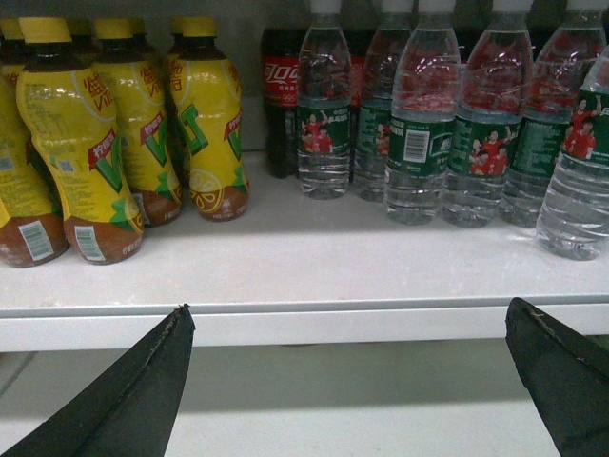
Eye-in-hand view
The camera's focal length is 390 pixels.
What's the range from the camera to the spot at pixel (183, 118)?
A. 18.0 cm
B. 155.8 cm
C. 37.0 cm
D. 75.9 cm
C. 37.0 cm
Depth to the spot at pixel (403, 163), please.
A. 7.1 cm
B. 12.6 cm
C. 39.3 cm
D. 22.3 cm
C. 39.3 cm
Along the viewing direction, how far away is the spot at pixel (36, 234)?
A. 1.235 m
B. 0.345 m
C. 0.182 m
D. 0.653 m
B. 0.345 m
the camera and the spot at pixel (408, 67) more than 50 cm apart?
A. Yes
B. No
B. No
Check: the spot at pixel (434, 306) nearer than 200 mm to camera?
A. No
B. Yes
A. No
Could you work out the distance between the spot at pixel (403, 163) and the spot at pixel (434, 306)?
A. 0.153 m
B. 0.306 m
A. 0.153 m
